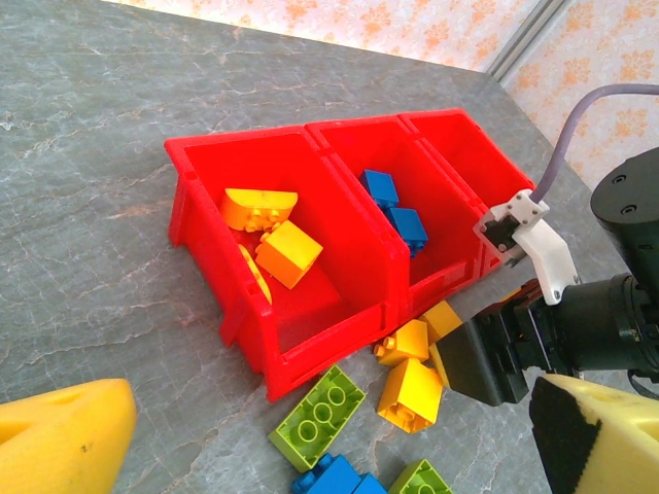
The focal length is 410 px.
Query: From the camera's view, is it false that the blue lego at x=378, y=184 is to the right of the gripper?
a) no
b) yes
Result: a
Query: By the rule that equal-sized things look smaller with distance, which of two equal-sized objects at these positions would seem largest, the blue brick at x=333, y=475 or the blue lego at x=378, y=184?
a) the blue brick
b) the blue lego
Result: a
Query: Would you agree or disagree with calling it a mistake to say the blue lego at x=378, y=184 is right of the gripper from the camera's view?
a) agree
b) disagree
Result: b
Query: Suppose the blue lego at x=378, y=184 were placed in the blue brick at x=333, y=475's spot. Would it appear larger in the camera image than it does now?
a) yes
b) no
Result: a
